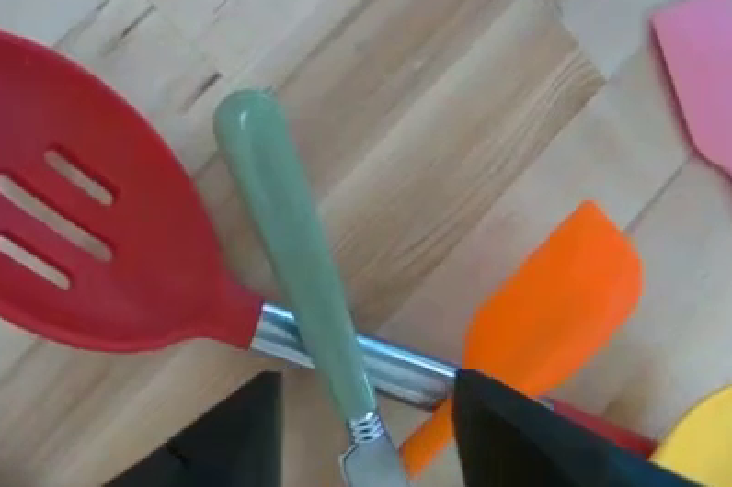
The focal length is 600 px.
Would pushing the orange spatula at (554, 313) toward the pink spatula at (712, 56) send it rightward in this image?
yes
If the photo is rotated 90 degrees clockwise, which ends up farther left: the orange spatula at (554, 313) or the pink spatula at (712, 56)?
the orange spatula
To tow the pink spatula at (712, 56) over to the orange spatula at (554, 313), which way should the robot drag it, right or left?
left
